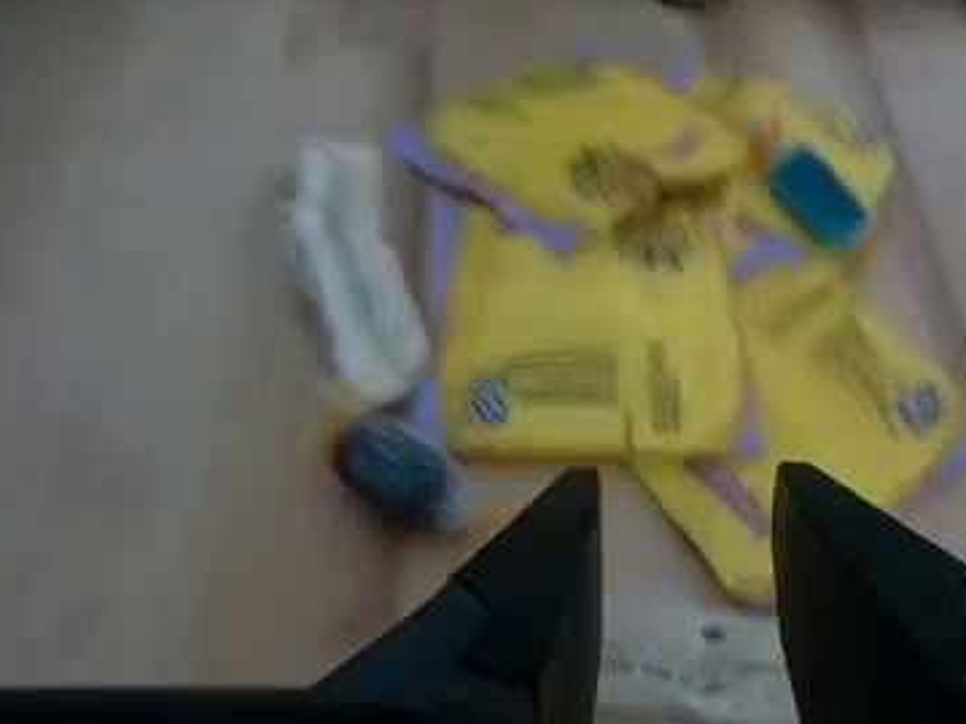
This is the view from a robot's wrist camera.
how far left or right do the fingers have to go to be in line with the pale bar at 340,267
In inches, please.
left 2.6
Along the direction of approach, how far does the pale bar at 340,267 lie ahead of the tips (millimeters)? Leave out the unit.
100
